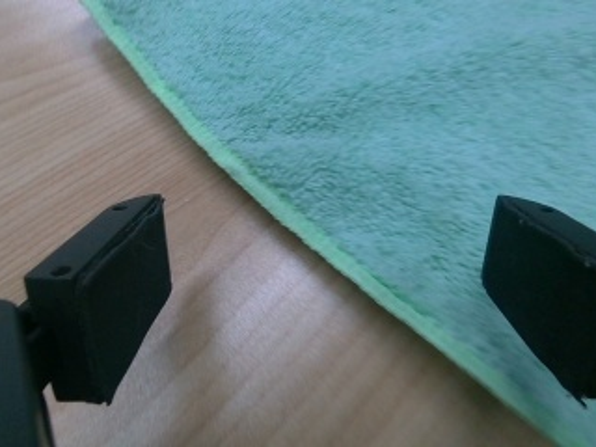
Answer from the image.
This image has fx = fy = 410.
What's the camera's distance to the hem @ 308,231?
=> 114 mm
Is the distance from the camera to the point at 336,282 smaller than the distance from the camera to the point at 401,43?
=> yes
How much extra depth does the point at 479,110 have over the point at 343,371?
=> 33 mm
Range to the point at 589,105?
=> 143 mm
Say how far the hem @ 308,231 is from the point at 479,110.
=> 78 mm
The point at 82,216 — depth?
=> 128 mm
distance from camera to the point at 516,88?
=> 147 mm
